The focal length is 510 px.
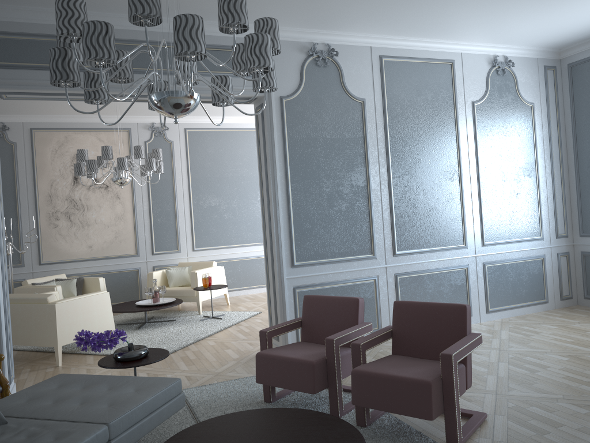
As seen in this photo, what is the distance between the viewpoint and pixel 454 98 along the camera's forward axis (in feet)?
16.3

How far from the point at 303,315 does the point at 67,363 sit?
2445 mm

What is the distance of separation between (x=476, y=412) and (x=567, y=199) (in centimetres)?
355

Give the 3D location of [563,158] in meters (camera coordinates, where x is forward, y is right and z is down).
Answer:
(5.51, 2.90, -0.58)

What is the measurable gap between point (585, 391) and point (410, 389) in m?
1.37

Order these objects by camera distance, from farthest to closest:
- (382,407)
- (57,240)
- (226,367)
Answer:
(57,240)
(226,367)
(382,407)

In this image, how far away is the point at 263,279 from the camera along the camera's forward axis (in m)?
8.02

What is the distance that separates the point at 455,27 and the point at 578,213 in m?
2.46

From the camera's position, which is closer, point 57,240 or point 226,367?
point 226,367

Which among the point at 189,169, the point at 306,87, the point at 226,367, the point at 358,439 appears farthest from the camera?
the point at 189,169

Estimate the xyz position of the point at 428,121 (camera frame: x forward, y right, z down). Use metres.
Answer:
(4.86, 1.27, -0.87)

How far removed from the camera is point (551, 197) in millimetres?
5426

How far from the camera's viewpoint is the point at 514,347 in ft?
13.5

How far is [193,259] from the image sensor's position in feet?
25.0

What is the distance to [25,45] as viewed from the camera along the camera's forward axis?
3589 mm

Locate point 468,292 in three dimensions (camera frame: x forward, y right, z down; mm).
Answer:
(4967, 1683, 773)

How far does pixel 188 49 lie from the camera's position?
6.00 feet

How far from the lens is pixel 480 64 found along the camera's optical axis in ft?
16.8

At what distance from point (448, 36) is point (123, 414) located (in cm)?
418

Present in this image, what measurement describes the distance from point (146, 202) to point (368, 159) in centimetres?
398

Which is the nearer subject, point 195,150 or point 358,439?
point 358,439

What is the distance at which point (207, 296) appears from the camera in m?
6.62

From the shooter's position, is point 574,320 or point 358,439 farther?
point 574,320
